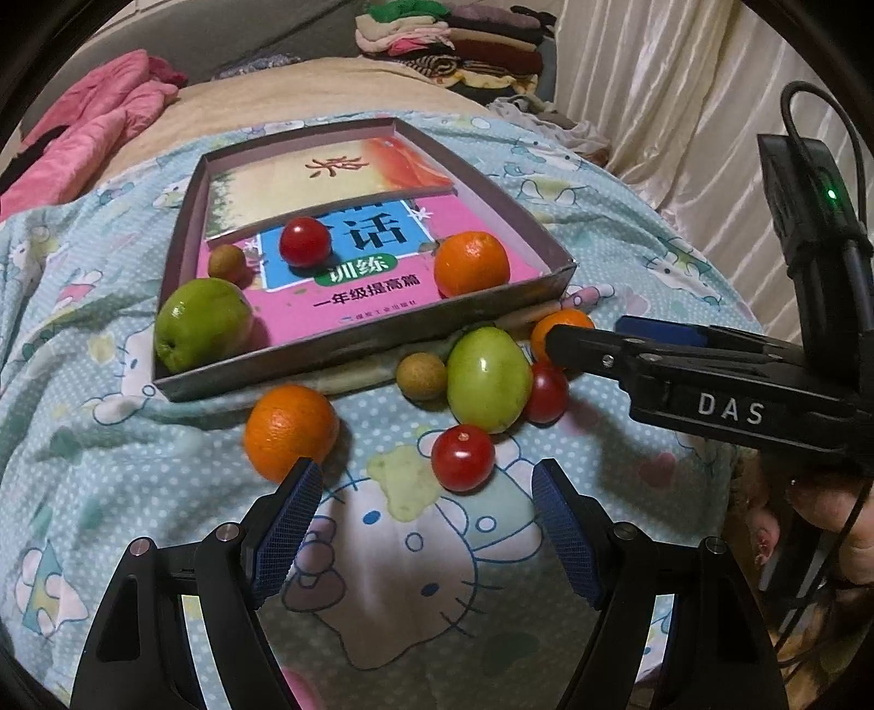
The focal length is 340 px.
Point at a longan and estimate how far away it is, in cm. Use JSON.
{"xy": [226, 262], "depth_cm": 16.3}
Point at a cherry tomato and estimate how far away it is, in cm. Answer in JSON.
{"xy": [303, 240], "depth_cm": 17.1}
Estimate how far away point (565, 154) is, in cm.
35.9
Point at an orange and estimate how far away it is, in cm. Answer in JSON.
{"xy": [471, 264], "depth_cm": 15.8}
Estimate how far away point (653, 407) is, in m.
0.086
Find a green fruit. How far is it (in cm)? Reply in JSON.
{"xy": [201, 323], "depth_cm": 11.4}
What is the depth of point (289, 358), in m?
0.130
